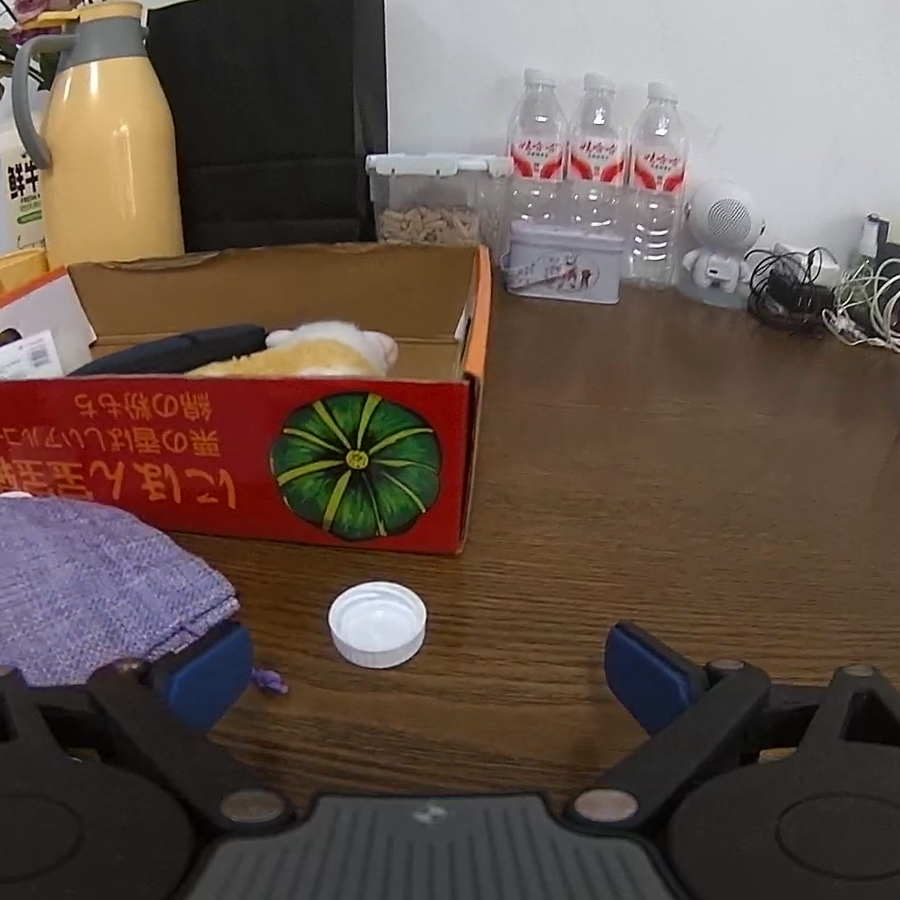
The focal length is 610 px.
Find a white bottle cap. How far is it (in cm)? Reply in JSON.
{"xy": [374, 620], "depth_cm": 18.3}
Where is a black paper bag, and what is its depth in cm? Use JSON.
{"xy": [270, 75], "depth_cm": 47.4}
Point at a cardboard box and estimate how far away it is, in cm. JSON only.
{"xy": [370, 462], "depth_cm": 20.2}
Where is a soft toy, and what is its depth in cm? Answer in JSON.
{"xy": [316, 349], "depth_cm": 23.4}
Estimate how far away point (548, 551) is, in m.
0.228
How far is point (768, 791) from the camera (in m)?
0.053
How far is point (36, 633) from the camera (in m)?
0.139
